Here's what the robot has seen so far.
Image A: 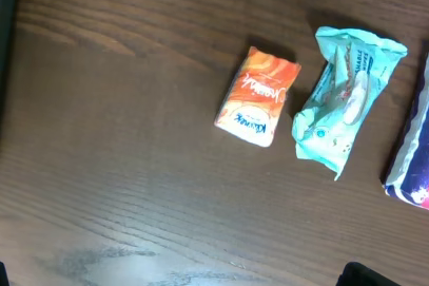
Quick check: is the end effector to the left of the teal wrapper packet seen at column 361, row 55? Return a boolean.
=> true
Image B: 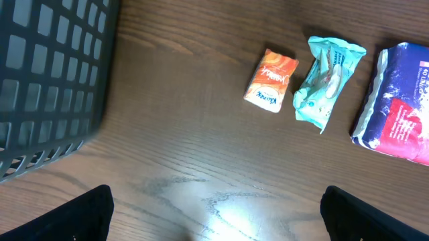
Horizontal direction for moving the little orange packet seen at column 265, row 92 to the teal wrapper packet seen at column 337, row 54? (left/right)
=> right
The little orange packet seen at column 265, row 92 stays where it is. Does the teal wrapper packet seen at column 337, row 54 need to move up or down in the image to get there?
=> down
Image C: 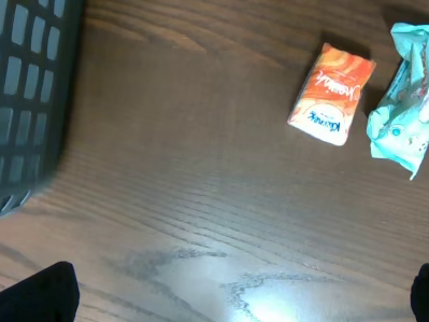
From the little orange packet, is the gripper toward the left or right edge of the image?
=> left
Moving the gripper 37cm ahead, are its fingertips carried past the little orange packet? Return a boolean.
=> true
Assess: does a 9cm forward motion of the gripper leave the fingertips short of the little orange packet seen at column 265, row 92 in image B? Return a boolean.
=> true
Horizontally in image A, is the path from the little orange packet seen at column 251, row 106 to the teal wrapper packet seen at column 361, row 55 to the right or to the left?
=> right
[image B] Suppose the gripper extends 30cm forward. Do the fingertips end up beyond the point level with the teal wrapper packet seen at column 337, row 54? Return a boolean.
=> true
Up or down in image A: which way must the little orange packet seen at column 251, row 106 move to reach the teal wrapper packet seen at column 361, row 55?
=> up
